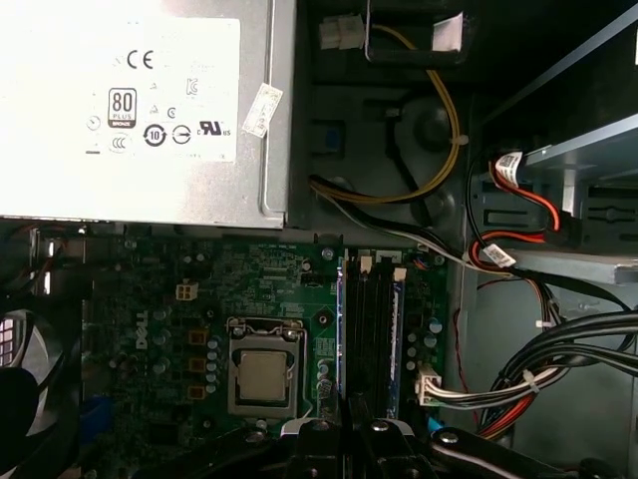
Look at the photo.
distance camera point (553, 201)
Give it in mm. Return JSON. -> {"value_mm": 263}
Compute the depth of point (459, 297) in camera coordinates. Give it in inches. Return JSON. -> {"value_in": 10.5}
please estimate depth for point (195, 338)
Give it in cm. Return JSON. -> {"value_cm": 25.8}
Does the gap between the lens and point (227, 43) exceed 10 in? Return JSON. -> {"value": false}
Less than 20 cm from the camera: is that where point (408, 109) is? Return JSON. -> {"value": false}
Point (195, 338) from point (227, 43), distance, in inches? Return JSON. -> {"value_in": 7.6}
